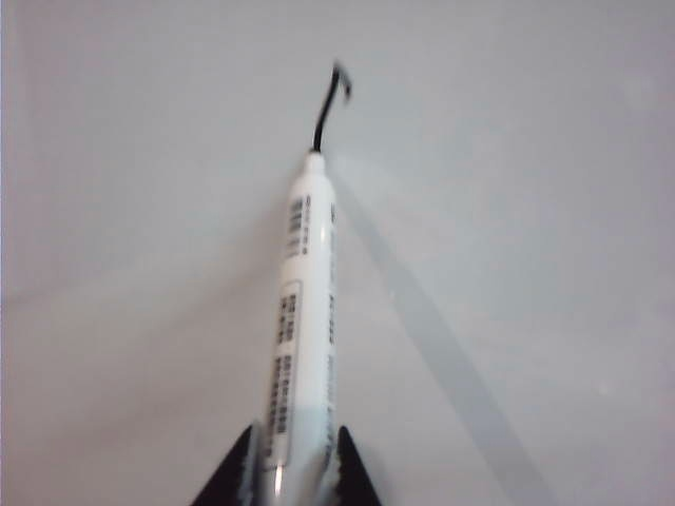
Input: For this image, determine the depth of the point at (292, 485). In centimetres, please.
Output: 8.5 cm from the camera.
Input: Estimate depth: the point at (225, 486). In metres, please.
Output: The point at (225, 486) sits about 0.080 m away.
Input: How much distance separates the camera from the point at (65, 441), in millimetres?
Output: It's about 288 mm away.
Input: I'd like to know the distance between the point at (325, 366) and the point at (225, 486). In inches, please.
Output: It comes to 1.5 in.
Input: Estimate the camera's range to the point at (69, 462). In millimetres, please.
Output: Depth: 294 mm.
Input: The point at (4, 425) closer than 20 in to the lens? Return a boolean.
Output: True
